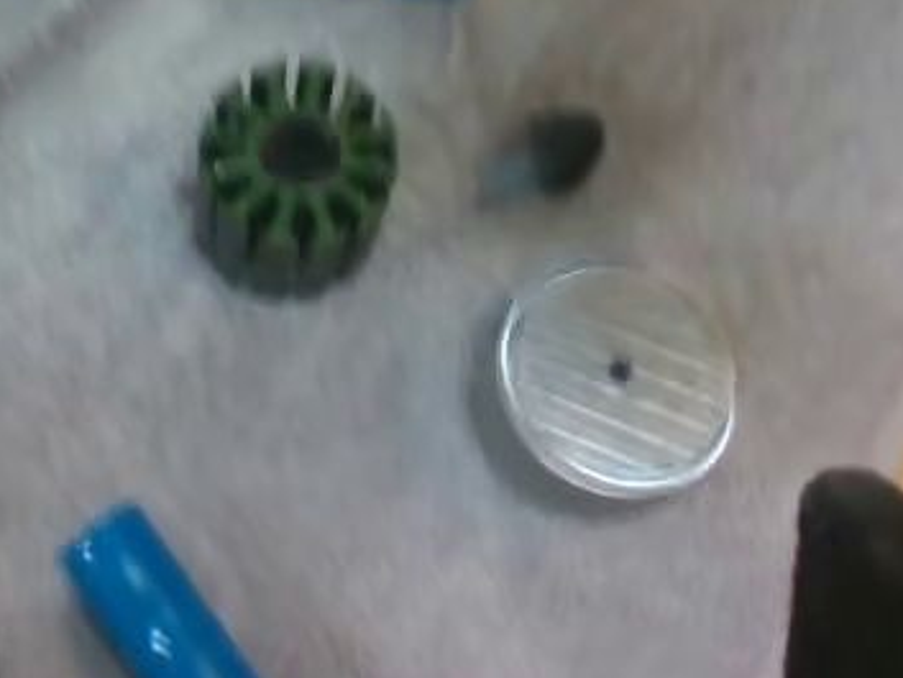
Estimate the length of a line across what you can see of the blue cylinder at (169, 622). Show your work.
Actual span ≈ 1.8 cm
Opposite edges: (119, 657), (204, 599)
Span in the image = √((204 − 119)² + (657 − 599)²) = 103 px
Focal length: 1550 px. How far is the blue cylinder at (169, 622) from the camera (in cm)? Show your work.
Distance = focal length × actual span / span in the image = 1550 × 1.8 / 103 = 27.1 cm
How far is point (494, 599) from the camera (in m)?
0.312
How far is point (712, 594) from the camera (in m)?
0.317
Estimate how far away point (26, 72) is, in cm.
35.1
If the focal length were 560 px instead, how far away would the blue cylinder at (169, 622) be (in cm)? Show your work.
Distance = focal length × actual span / span in the image = 560 × 1.8 / 103 = 9.8 cm
